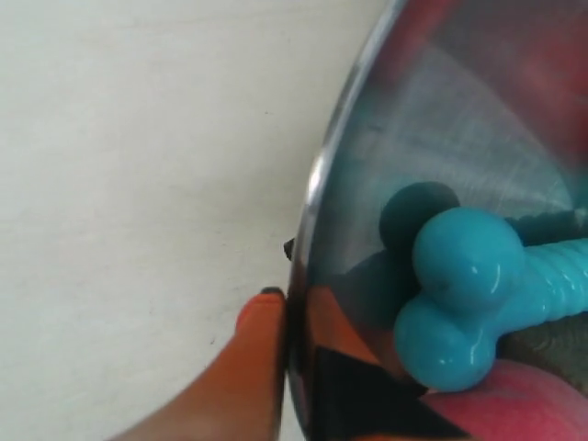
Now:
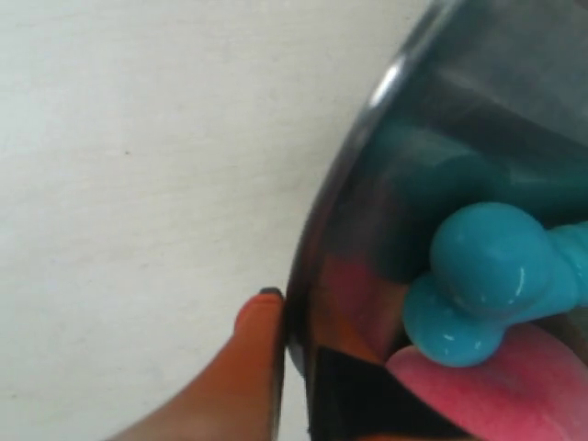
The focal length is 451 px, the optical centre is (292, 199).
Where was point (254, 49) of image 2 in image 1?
[67, 267]
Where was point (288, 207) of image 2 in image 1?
[116, 410]
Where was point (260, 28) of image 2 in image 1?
[73, 248]
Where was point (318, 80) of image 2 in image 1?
[141, 286]
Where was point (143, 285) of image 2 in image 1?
out of view
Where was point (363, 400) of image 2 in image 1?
on the gripper
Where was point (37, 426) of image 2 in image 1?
out of view
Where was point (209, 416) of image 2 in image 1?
on the gripper
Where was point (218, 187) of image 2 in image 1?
[33, 404]
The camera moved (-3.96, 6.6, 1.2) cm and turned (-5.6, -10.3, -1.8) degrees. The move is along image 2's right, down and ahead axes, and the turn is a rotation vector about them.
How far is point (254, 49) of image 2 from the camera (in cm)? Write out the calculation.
In image 1: (67, 267)
Lens distortion: small
Corrected for the turn = (67, 267) rotated by (5.6, 10.3, 1.8) degrees = (161, 214)
Shift in y = 214 − 49 = 165 px
Pixels from centre = 214 − 199 = 15 px
Depth = (focal length × move down − pixels from centre × move ahead) ÷ shift = (451 × 6.6 − 15 × 1.2) ÷ 165 = (2976.6 − 18) ÷ 165 = 2958.6 ÷ 165 = 17.9 cm
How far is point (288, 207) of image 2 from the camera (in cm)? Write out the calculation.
In image 1: (116, 410)
Lens distortion: small
Corrected for the turn = (116, 410) rotated by (5.6, 10.3, 1.8) degrees = (204, 345)
Shift in y = 345 − 207 = 138 px
Pixels from centre = 345 − 199 = 146 px
Depth = (focal length × move down − pixels from centre × move ahead) ÷ shift = (451 × 6.6 − 146 × 1.2) ÷ 138 = (2976.6 − 175.2) ÷ 138 = 2801.4 ÷ 138 = 20.3 cm
